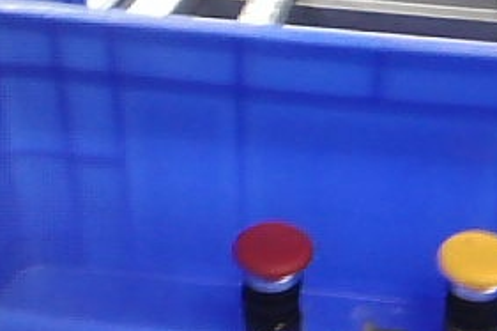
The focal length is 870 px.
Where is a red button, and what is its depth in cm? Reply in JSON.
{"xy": [271, 250], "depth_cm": 41.5}
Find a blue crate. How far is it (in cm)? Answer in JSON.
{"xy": [23, 188], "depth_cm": 48.1}
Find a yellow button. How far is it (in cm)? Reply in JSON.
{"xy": [480, 259], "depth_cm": 41.1}
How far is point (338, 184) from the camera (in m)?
0.461
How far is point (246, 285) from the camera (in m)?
0.417
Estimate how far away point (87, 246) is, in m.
0.500
